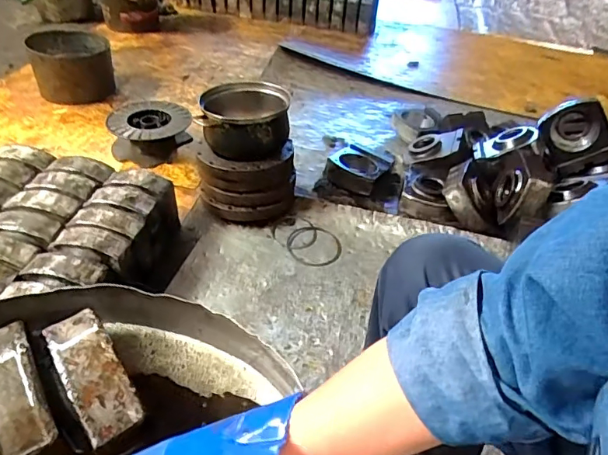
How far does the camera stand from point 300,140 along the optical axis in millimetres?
1683

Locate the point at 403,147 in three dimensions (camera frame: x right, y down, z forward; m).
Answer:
(0.349, -0.279, 1.704)

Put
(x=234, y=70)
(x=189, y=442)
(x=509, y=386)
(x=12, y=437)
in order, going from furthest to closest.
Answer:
(x=234, y=70) → (x=12, y=437) → (x=189, y=442) → (x=509, y=386)

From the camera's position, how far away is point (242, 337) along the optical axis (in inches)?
23.13

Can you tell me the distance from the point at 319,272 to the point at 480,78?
1.53 meters

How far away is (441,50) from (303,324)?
1.88m

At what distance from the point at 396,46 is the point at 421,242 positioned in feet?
7.34

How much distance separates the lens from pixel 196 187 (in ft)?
4.72

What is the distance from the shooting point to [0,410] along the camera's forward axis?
19.23 inches

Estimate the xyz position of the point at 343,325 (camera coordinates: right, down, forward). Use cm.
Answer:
(8.8, 22.1, 109.4)

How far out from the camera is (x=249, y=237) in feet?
4.16

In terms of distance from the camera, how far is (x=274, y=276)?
3.886ft

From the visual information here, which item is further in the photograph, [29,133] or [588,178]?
[29,133]

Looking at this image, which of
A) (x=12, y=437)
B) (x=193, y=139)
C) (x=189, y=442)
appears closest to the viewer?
(x=189, y=442)

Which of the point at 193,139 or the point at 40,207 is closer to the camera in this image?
the point at 40,207

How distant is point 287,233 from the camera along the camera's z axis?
1283mm

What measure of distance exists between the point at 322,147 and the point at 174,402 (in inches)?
47.99

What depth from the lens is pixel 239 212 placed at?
49.56 inches

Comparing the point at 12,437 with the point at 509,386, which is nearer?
the point at 509,386

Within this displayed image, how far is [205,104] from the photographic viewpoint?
1.27m

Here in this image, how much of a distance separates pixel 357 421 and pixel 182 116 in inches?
55.35

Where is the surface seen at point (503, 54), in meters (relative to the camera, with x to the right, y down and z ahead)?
(0.958, -0.831, 2.341)

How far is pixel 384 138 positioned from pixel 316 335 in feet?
3.04
